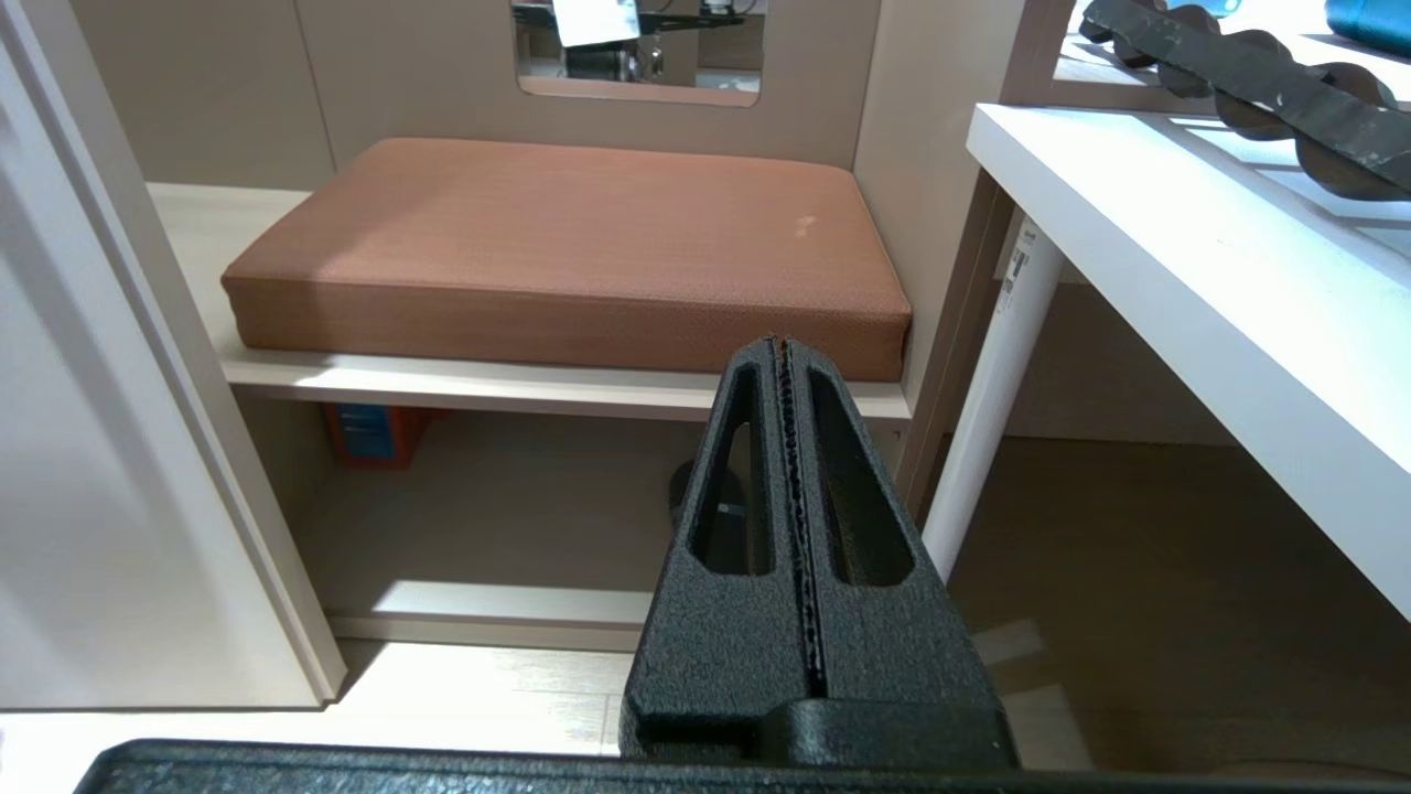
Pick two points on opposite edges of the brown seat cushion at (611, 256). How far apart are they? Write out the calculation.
Real size: about 65.3 cm
Endpoints: (259, 238), (893, 272)
Size in pixels = sqrt((893 - 259)^2 + (272 - 238)^2) = 635 px
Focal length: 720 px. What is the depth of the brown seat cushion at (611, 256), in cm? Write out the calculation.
Distance from the camera = focal length * real size / size in pixels = 720 * 65.3 / 635 = 74.0 cm
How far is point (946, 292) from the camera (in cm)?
61.6
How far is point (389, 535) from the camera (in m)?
0.988
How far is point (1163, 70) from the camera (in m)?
0.508
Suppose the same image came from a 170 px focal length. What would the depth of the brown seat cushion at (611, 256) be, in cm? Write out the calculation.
Distance from the camera = focal length * real size / size in pixels = 170 * 65.3 / 635 = 17.5 cm
